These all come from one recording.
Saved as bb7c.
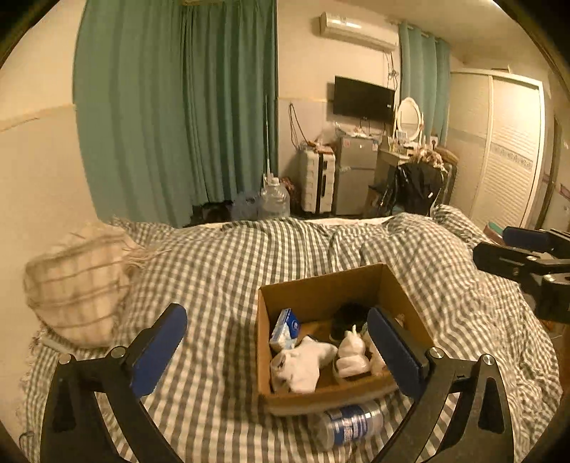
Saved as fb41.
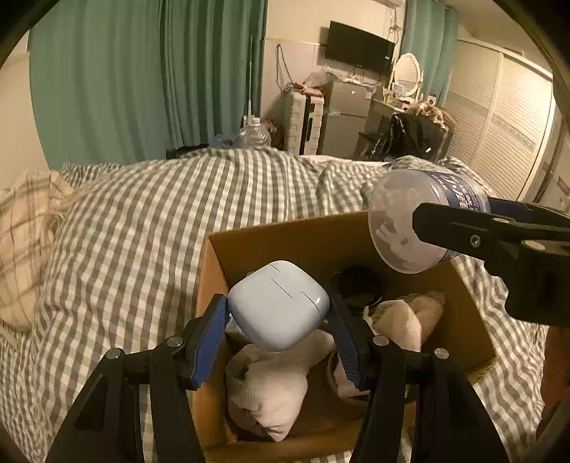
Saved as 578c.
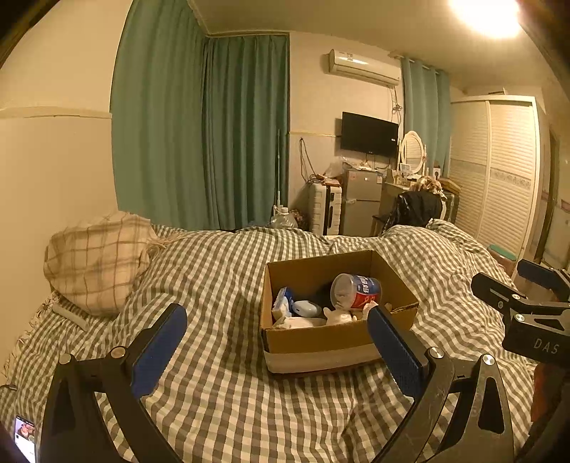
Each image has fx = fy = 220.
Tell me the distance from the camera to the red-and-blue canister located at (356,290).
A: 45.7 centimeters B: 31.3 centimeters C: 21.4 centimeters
B: 31.3 centimeters

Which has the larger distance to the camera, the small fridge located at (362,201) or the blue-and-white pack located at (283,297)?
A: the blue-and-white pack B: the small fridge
B: the small fridge

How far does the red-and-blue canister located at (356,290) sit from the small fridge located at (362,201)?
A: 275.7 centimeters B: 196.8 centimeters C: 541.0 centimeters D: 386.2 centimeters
B: 196.8 centimeters

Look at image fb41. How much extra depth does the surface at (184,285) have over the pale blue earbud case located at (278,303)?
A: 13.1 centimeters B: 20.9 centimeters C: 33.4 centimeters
A: 13.1 centimeters

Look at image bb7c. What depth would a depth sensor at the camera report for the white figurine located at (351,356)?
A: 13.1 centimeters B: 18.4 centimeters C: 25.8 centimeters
C: 25.8 centimeters

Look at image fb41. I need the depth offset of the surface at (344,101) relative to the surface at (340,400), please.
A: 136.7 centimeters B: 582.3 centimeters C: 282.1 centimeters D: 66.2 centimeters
A: 136.7 centimeters

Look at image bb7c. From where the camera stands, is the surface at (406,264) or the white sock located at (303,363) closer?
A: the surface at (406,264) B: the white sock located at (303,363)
B: the white sock located at (303,363)

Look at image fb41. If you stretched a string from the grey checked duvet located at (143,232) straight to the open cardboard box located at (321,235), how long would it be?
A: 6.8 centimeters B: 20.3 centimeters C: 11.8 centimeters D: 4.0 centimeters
B: 20.3 centimeters

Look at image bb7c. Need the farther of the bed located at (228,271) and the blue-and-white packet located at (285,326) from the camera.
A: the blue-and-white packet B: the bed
B: the bed

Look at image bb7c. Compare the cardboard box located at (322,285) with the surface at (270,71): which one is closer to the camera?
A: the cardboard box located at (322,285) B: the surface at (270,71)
A: the cardboard box located at (322,285)

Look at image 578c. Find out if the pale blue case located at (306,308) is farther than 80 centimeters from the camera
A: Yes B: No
B: No

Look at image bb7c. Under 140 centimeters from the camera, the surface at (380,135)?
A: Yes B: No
B: No

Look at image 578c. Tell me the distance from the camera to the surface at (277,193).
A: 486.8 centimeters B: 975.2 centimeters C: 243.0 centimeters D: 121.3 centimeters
C: 243.0 centimeters

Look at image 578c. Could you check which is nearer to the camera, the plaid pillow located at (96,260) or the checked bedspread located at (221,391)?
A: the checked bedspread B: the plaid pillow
A: the checked bedspread

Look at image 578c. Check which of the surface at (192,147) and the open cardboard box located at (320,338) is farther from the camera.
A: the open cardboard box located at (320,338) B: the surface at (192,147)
B: the surface at (192,147)

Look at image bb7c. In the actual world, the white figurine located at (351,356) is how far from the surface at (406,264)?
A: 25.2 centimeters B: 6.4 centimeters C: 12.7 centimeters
A: 25.2 centimeters

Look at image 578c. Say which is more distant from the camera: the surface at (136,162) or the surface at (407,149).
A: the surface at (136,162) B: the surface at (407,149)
B: the surface at (407,149)

